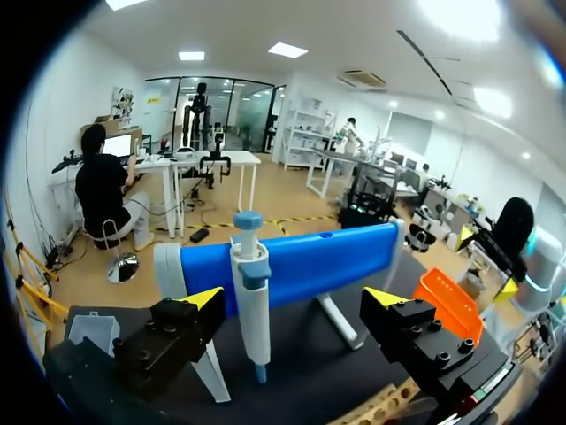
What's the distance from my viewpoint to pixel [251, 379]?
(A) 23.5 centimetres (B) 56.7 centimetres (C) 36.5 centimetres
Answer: A
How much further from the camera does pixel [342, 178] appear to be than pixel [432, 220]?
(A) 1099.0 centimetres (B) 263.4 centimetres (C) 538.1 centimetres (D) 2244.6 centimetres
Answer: B
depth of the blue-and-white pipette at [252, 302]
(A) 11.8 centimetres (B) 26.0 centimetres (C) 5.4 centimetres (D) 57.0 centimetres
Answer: A
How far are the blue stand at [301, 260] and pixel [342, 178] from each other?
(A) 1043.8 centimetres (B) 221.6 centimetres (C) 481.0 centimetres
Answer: C
